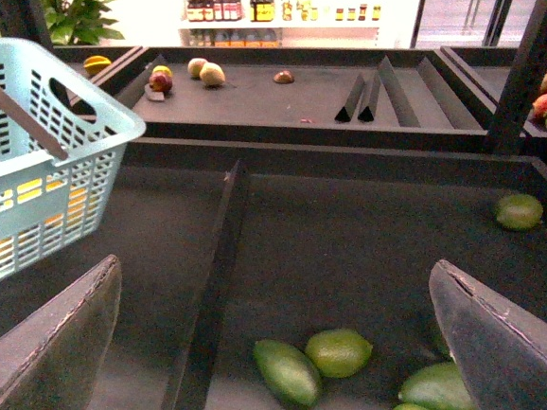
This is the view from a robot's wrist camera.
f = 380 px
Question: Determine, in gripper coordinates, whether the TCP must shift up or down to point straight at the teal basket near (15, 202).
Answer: down

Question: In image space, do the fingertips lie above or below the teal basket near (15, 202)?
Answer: below

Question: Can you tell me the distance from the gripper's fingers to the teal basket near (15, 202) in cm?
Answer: 34.3cm

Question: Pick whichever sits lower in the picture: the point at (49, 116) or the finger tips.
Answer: the finger tips

